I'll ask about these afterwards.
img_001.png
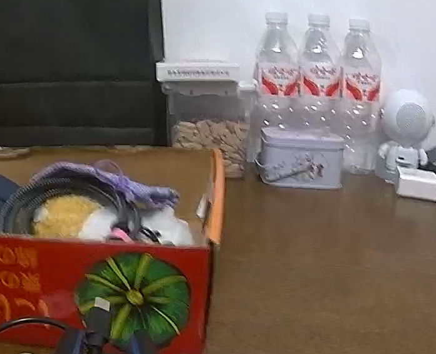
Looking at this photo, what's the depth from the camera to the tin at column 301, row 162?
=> Its depth is about 58.7 cm.
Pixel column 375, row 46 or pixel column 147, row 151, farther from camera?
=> Pixel column 375, row 46 is further.
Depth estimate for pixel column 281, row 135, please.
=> About 59.6 cm.
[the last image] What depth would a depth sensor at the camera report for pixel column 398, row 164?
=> Around 66.6 cm.
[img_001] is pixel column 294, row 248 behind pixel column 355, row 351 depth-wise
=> Yes.
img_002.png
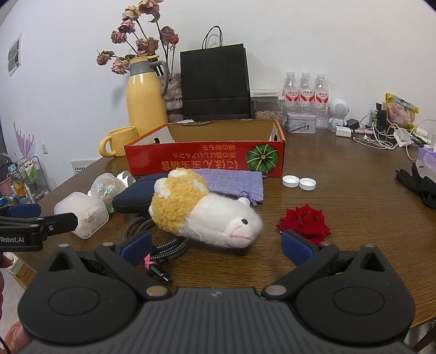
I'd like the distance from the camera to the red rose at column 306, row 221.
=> It's about 20.6 cm away.
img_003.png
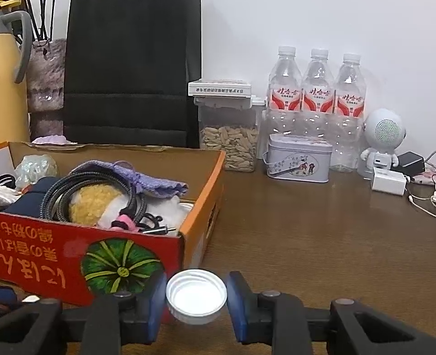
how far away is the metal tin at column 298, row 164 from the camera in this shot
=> Approximately 54.2 cm.
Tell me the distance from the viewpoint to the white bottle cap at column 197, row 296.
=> 12.8 cm or so.
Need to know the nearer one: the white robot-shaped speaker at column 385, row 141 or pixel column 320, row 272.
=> Going with pixel column 320, row 272.
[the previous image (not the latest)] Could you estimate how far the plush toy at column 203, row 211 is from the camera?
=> It's 19.3 cm away.
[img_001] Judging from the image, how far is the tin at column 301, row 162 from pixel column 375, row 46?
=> Approximately 22.4 cm.
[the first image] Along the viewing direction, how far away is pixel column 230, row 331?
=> Its depth is about 27.6 cm.
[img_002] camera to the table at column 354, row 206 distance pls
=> Roughly 26.6 cm from the viewpoint.
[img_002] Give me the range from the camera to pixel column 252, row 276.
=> I'd say 18.8 cm.
